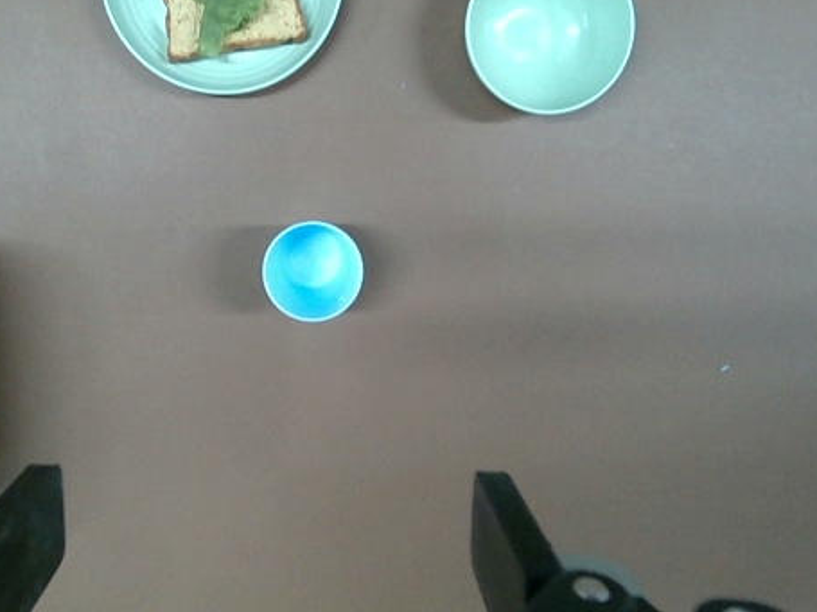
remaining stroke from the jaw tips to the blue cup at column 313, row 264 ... 17.6in.
